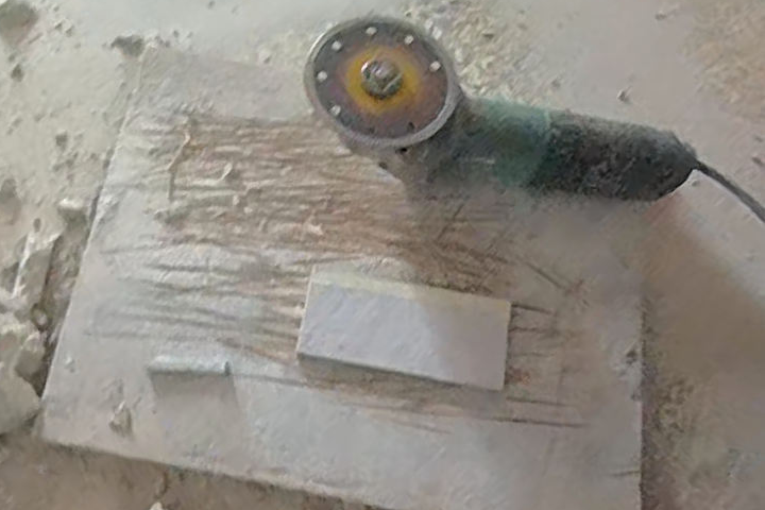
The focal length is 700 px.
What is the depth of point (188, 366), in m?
0.499
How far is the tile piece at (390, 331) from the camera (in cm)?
51.3
